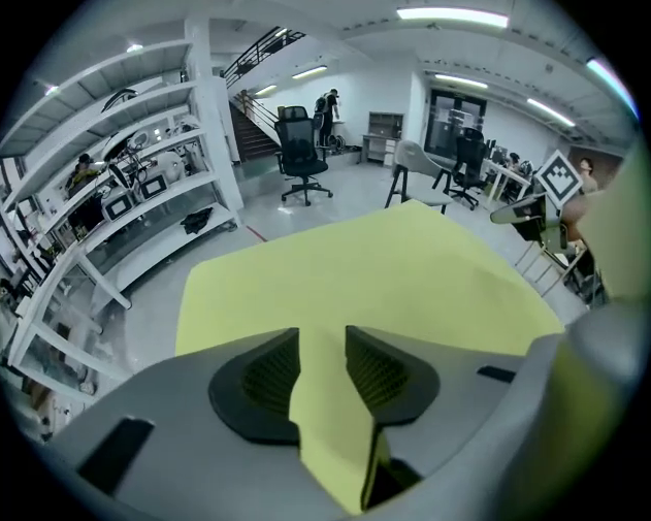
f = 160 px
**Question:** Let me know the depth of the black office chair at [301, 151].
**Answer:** It's about 69.2 in away.

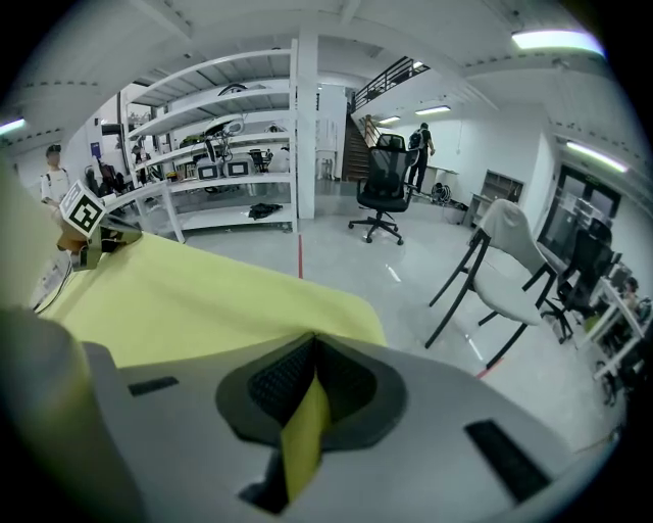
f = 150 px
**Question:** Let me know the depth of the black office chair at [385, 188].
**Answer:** It's about 65.6 in away.

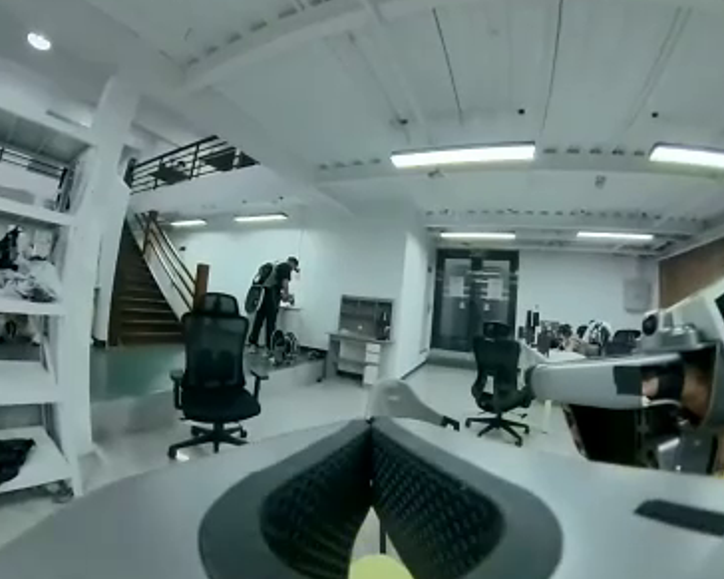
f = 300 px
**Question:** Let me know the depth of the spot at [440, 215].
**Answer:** It's about 195.6 in away.

